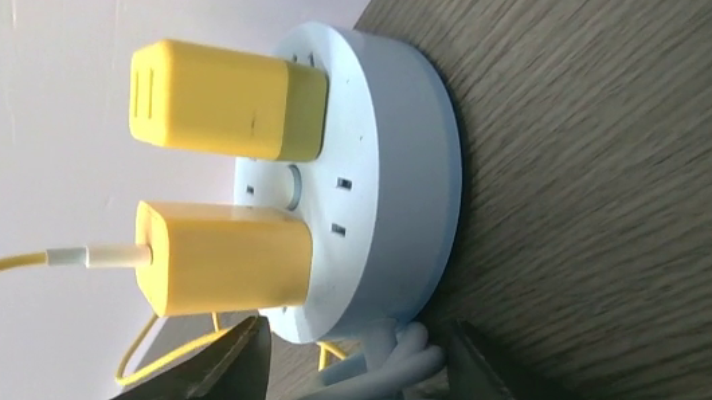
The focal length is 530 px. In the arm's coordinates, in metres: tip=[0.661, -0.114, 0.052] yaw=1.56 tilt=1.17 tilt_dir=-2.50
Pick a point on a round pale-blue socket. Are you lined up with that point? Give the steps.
Round pale-blue socket: at (380, 171)
Where the gripper would land if lowered straight down: (358, 327)
Error right in the image ~ 0.020 m
Error up in the image ~ 0.041 m
Image right, in the arm's axes = (cos(yaw), sin(yaw)) = (cos(1.56), sin(1.56)) = (0.011, 1.000)
Image up, in the arm's axes = (-sin(yaw), cos(yaw)) = (-1.000, 0.011)
Move = error right * image right + error up * image up = 0.020 * (0.011, 1.000) + 0.041 * (-1.000, 0.011) = (-0.041, 0.020) m
Goal = tip + move = (0.661, -0.114) + (-0.041, 0.020) = (0.620, -0.094) m
Distance to move = sqrt((-0.041)**2 + 0.020**2) = 0.046 m
Lined up (within 0.02 m)? 0.046 >= 0.02, so no
